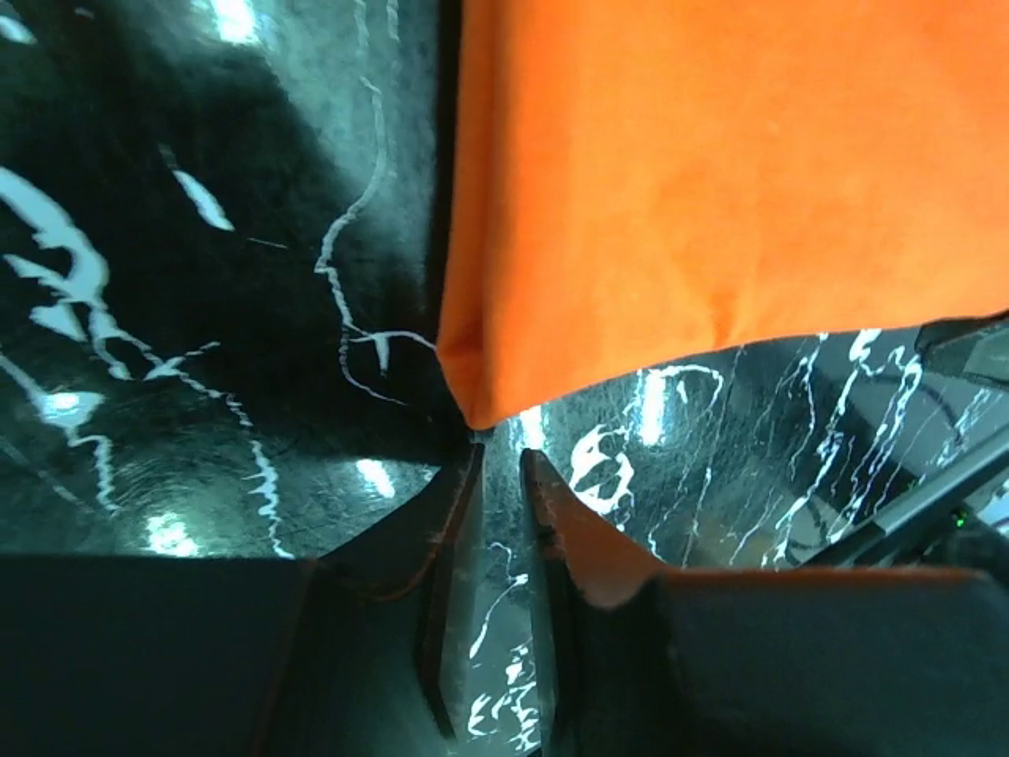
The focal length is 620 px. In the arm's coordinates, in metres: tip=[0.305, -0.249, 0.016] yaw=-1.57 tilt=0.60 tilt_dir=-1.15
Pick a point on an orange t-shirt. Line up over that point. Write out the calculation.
Orange t-shirt: pixel (691, 177)
Going straight down, the gripper lands at: (486, 449)
Error right in the image ≈ 0.038 m
Error up in the image ≈ 0.066 m
Image right, in the arm's axes = (cos(yaw), sin(yaw)) = (cos(-1.57), sin(-1.57)) = (0.001, -1.000)
Image up, in the arm's axes = (-sin(yaw), cos(yaw)) = (1.000, 0.001)
Move = error right · image right + error up · image up = 0.038 · (0.001, -1.000) + 0.066 · (1.000, 0.001) = (0.066, -0.038) m
New position = tip + move = (0.305, -0.249) + (0.066, -0.038) = (0.371, -0.287) m
Distance to move = √(0.066² + (-0.038)²) = 0.076 m
Already lined up (within 0.02 m)? 0.076 ≥ 0.02, so no
